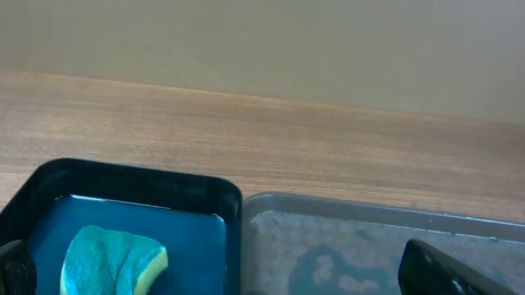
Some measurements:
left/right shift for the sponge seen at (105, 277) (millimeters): left 75
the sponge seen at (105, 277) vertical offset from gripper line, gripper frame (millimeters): down 124
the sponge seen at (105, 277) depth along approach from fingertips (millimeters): 106
